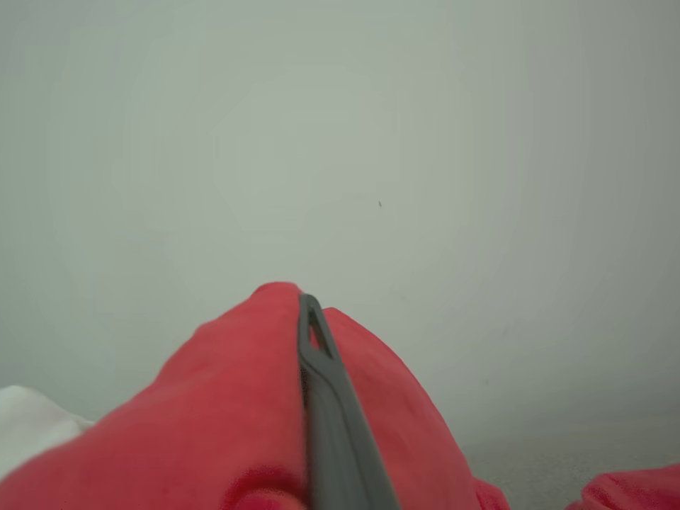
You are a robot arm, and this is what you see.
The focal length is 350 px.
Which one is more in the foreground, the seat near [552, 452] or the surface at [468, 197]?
the seat near [552, 452]
